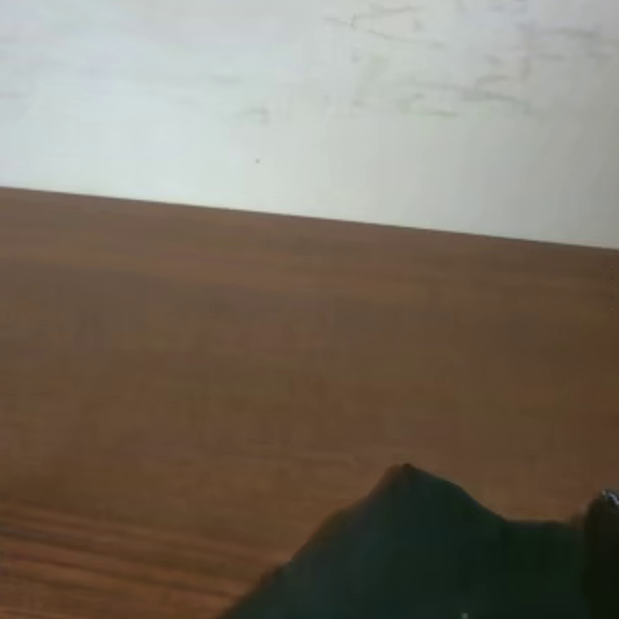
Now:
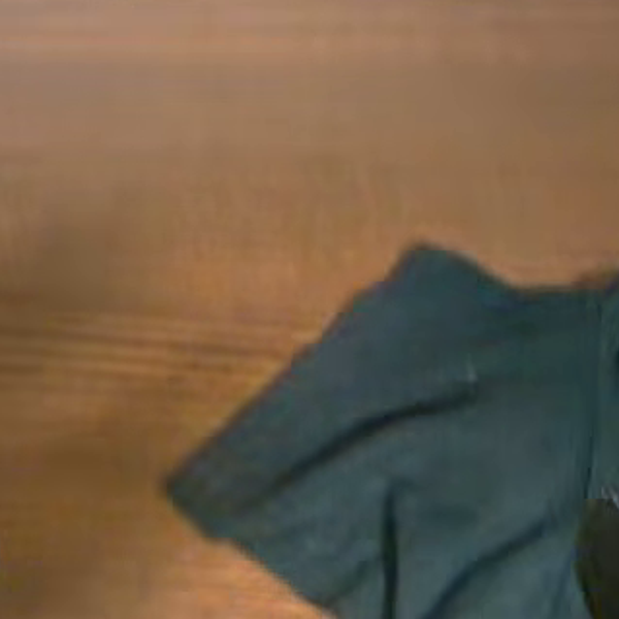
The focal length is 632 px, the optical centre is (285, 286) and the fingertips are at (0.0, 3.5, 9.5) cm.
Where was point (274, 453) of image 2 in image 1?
out of view
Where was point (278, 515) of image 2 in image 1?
out of view
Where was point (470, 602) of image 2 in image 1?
out of view
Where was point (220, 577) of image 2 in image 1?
out of view
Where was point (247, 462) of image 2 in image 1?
out of view
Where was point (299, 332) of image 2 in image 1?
[271, 553]
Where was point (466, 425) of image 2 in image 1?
out of view
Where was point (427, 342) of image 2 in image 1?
[414, 573]
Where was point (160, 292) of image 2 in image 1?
[125, 496]
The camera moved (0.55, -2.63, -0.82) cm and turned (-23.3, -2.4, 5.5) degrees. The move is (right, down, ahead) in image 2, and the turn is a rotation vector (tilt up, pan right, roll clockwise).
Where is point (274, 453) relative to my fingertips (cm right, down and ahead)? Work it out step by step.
In image 1: out of view, so can't triangulate
Estimated depth ≈ 29.1 cm
Right of the camera = (x − centre x) × depth ÷ focal length = (274 − 285) × 29.1 ÷ 632 = -0.5 cm
Down from the camera = (y − centre y) × depth ÷ focal length = (453 − 286) × 29.1 ÷ 632 = 7.7 cm
Offset = (right, down, depth) − fingertips = (-0.5, 7.7, 29.1) − (0.0, 3.5, 9.5) = (-0.5, 4.2, 19.6) cm
Between the fingers? no
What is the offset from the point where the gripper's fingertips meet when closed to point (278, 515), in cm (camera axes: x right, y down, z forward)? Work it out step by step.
In image 1: out of view, so can't triangulate
Estimated depth ≈ 27.4 cm
Right of the camera = (x − centre x) × depth ÷ focal length = (278 − 285) × 27.4 ÷ 632 = -0.3 cm
Down from the camera = (y − centre y) × depth ÷ focal length = (515 − 286) × 27.4 ÷ 632 = 9.9 cm
Offset = (right, down, depth) − fingertips = (-0.3, 9.9, 27.4) − (0.0, 3.5, 9.5) = (-0.3, 6.4, 17.9) cm
Between the fingers? no
